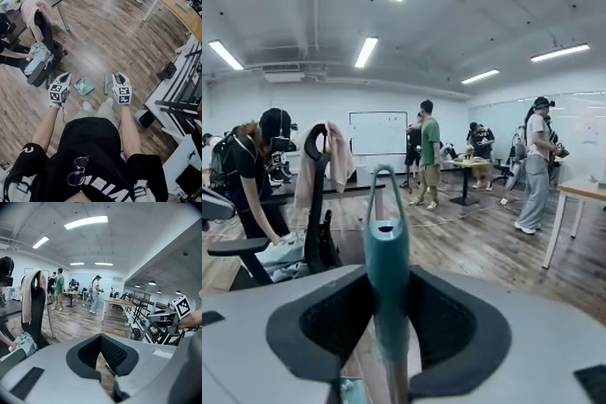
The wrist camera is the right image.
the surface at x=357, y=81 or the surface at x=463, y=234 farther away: the surface at x=357, y=81
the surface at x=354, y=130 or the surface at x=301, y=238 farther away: the surface at x=354, y=130
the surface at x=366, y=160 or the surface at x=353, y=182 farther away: the surface at x=366, y=160
